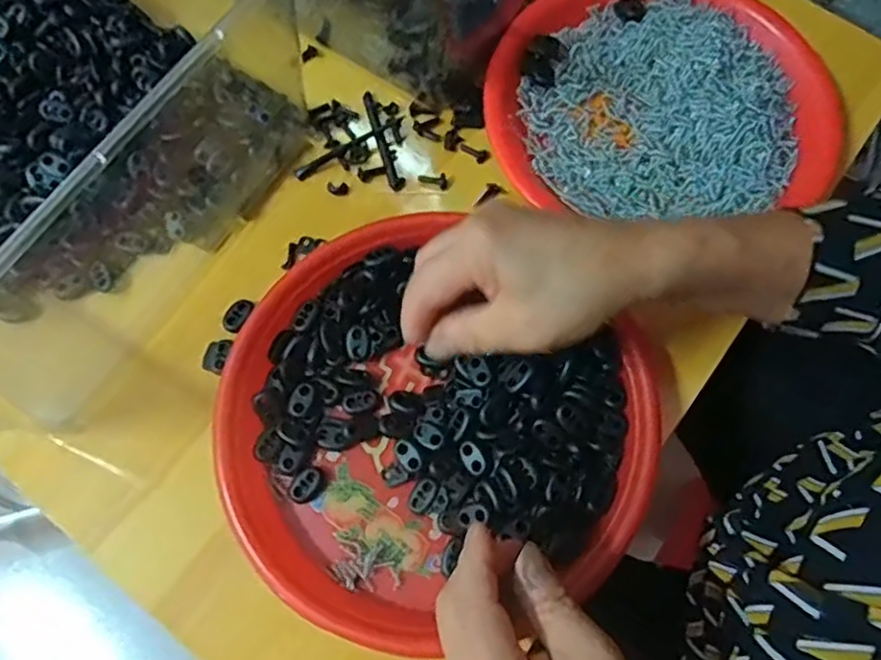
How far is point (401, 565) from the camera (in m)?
0.36
